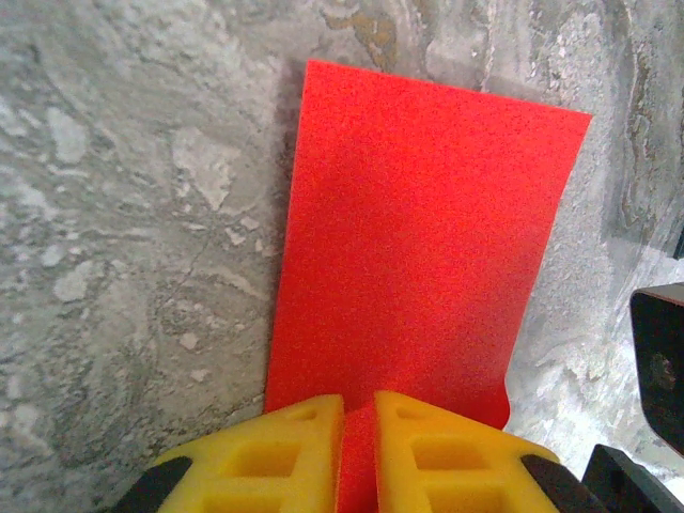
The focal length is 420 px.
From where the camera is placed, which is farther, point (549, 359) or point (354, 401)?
point (549, 359)

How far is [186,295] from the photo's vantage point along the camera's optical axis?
0.06 m

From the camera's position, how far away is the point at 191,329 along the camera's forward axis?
63 millimetres

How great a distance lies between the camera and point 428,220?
0.09 m

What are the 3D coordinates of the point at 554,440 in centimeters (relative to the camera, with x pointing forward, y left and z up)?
(23.6, -11.7, -10.4)

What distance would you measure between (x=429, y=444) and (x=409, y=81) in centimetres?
6.1

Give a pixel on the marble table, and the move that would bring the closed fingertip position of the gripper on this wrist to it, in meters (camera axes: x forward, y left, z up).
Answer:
(128,214), offset (-0.042, 0.028, 0.040)

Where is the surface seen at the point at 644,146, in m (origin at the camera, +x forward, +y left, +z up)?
(0.163, -0.117, 0.043)

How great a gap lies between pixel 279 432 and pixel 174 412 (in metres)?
0.02

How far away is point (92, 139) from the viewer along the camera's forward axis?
46mm

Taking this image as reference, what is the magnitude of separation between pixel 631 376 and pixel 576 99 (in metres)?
0.30

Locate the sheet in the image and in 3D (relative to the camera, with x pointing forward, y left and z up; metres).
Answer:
[417, 235], at (0.086, -0.014, 0.004)

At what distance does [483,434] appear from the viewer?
0.226ft

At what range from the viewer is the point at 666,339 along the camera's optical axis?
0.352 ft

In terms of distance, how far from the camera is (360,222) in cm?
7.5

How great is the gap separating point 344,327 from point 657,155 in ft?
0.56

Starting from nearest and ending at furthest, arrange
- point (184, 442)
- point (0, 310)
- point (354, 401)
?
1. point (0, 310)
2. point (184, 442)
3. point (354, 401)

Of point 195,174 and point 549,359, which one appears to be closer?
point 195,174

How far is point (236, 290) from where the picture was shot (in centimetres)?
6.5
